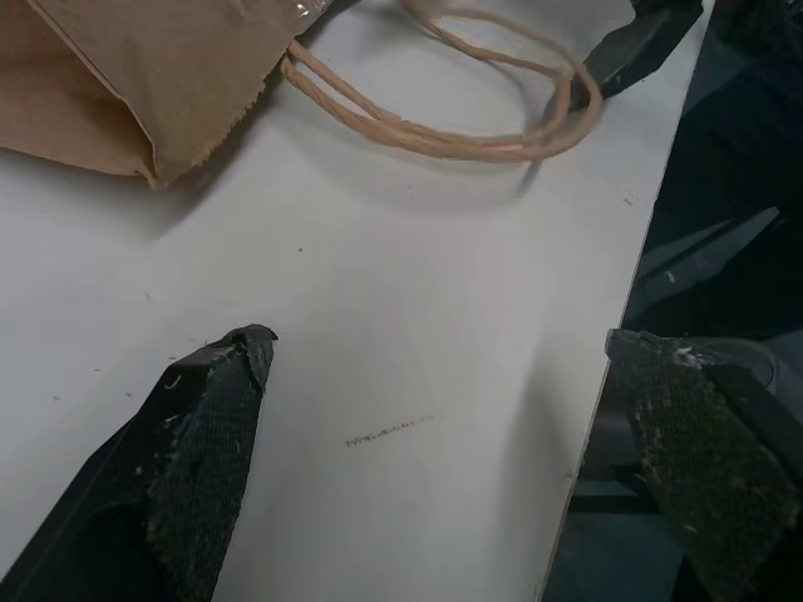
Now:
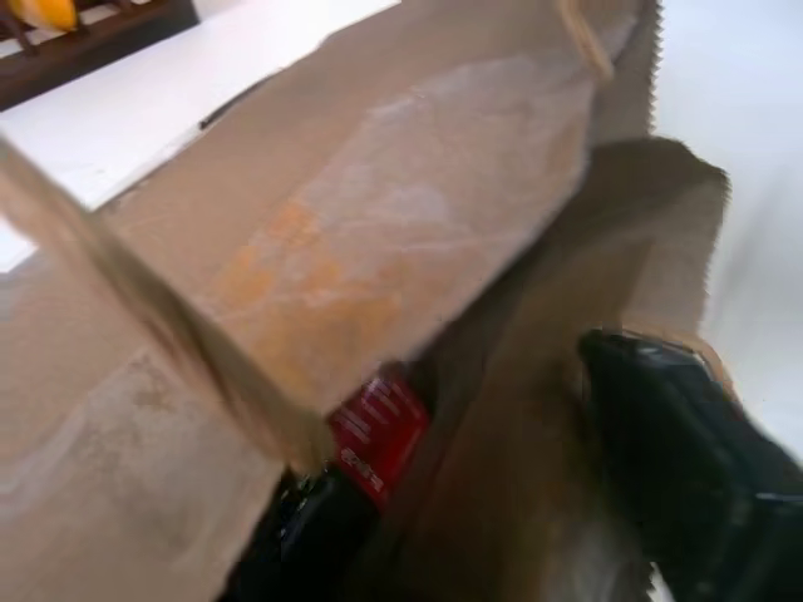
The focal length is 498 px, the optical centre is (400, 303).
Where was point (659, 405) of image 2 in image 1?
on the gripper
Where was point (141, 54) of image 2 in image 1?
out of view
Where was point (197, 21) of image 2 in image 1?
out of view
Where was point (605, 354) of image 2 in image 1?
on the gripper
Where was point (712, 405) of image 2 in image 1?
on the gripper
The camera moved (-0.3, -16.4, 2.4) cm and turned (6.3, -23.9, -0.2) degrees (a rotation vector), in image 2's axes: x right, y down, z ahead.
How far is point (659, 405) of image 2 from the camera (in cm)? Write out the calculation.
Same point in image 1: it moves with the camera, so can't triangulate
Depth ≈ 7.0 cm
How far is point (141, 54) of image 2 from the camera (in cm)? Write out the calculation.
Same point in image 1: out of view, so can't triangulate
Depth ≈ 39.7 cm
